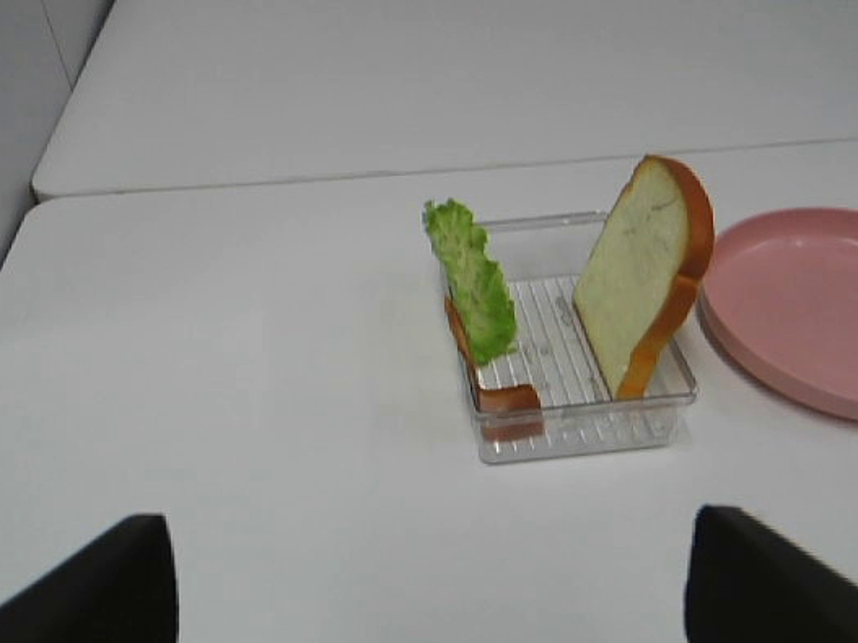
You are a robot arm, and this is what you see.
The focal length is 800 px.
[INFO] the lettuce at (476, 280) long side (inches): 4.4
[INFO] the lettuce at (476, 280) observed depth (inches): 22.3
[INFO] depth at the bread slice at (650, 256) (inches): 19.3
